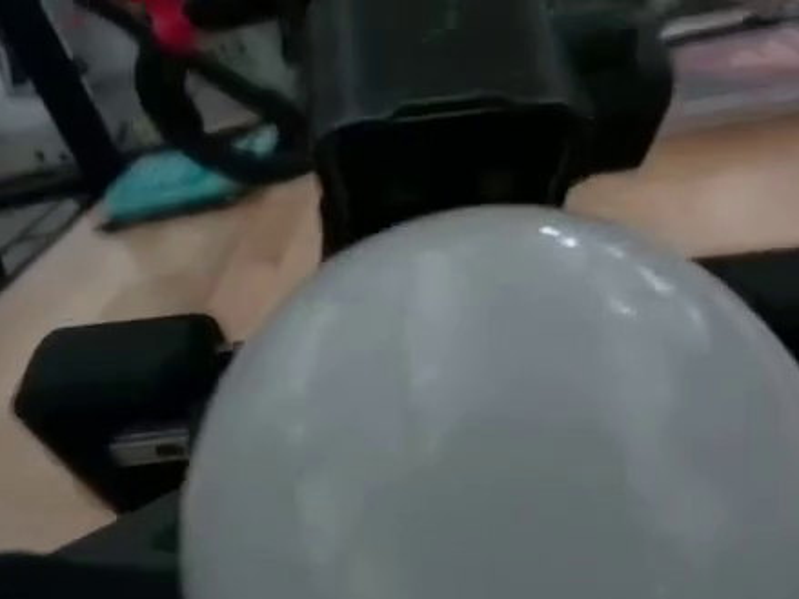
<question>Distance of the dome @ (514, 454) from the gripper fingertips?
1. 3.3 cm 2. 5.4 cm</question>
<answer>2</answer>
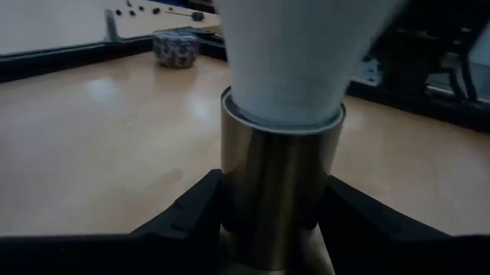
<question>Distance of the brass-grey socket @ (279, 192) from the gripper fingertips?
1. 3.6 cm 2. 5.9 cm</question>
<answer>1</answer>
